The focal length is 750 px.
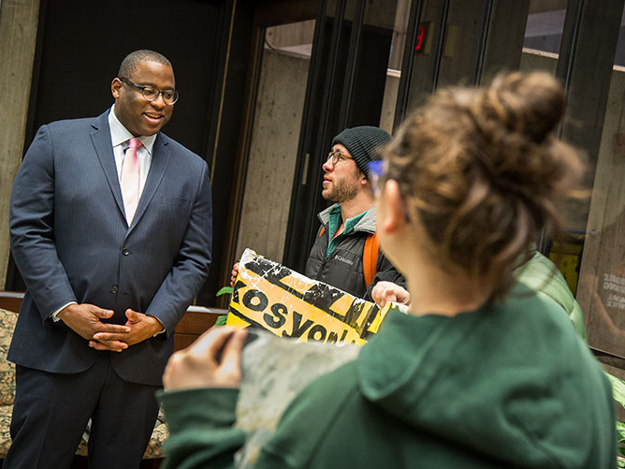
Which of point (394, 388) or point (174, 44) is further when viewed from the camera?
point (174, 44)

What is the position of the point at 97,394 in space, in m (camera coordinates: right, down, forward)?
(-0.69, 0.51, 2.43)

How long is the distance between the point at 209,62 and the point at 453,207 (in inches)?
238

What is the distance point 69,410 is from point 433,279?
1869mm

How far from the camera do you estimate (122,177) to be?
2.48 metres

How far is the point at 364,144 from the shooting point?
2827 millimetres

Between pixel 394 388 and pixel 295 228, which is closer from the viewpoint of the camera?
pixel 394 388

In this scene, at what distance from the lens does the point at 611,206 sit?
320 cm

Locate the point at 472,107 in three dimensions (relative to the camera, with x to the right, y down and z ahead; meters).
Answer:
(0.16, -0.13, 0.75)

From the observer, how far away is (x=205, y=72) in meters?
6.50

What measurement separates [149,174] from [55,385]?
2.40 feet

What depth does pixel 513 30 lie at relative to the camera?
3.79m

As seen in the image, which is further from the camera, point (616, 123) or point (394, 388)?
point (616, 123)

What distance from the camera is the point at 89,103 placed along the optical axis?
6084 mm

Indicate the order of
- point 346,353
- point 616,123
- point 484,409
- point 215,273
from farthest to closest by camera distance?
1. point 215,273
2. point 616,123
3. point 346,353
4. point 484,409

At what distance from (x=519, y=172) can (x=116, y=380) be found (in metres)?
1.97

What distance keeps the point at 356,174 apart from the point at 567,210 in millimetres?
1051

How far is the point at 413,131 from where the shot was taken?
774mm

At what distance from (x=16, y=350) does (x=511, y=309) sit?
198cm

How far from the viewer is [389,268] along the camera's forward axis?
7.86ft

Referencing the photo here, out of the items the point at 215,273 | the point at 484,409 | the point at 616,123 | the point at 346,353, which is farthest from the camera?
the point at 215,273

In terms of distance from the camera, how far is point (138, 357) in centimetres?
246

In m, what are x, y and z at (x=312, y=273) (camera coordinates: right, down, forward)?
(0.00, 0.14, 2.68)
